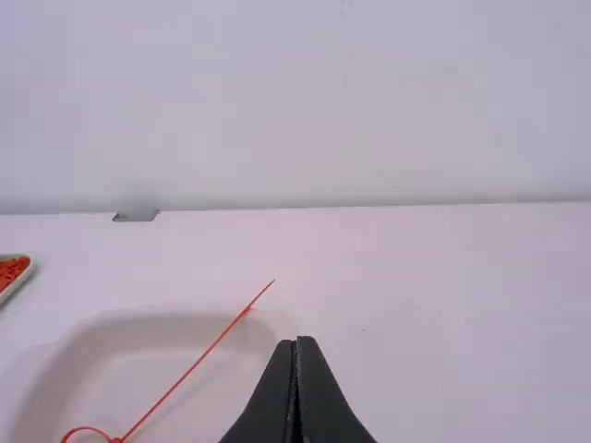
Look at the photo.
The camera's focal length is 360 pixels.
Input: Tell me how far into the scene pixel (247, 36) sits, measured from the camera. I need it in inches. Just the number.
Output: 18.9
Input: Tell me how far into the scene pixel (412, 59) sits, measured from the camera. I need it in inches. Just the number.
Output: 19.6
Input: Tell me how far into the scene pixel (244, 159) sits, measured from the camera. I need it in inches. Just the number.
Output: 22.1
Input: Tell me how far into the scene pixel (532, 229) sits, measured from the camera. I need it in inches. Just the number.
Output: 20.3
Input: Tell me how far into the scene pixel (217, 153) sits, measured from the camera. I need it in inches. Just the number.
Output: 21.9
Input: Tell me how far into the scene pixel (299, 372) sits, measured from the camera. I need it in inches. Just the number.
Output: 2.9
